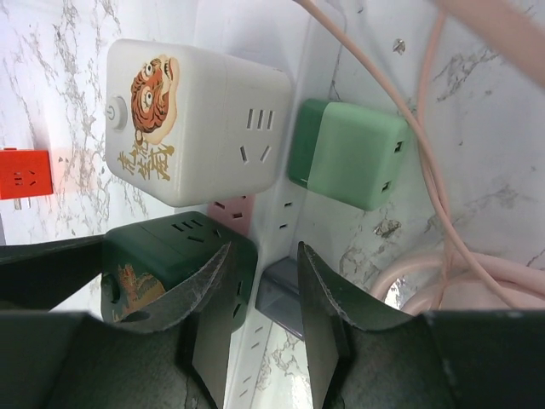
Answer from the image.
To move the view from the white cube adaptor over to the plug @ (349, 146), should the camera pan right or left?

right

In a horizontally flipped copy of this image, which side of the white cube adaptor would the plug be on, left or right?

left

